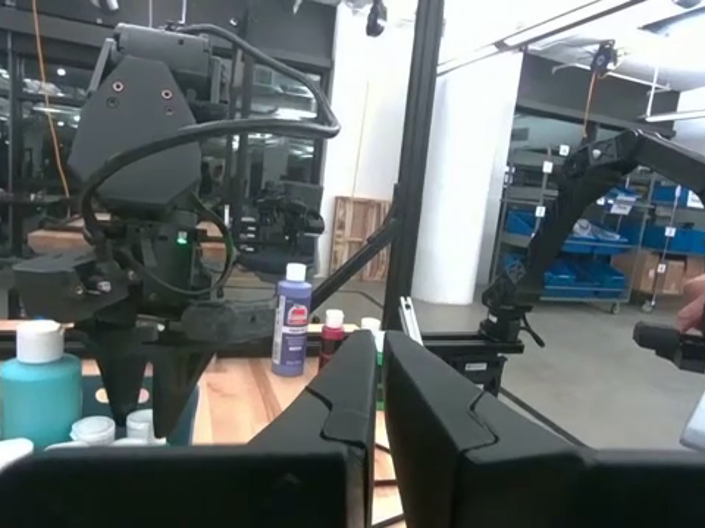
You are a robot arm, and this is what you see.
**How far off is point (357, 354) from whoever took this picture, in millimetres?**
The camera is 89 mm from point (357, 354).

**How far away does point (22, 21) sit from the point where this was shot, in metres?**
Looks like 3.374 m.

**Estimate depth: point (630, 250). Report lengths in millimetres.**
Looks like 4844 mm.

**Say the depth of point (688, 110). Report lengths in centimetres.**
Point (688, 110) sits about 483.0 cm away.

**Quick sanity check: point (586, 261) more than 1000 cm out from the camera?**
no

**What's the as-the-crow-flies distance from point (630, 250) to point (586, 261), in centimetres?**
Looks like 46.7 cm.

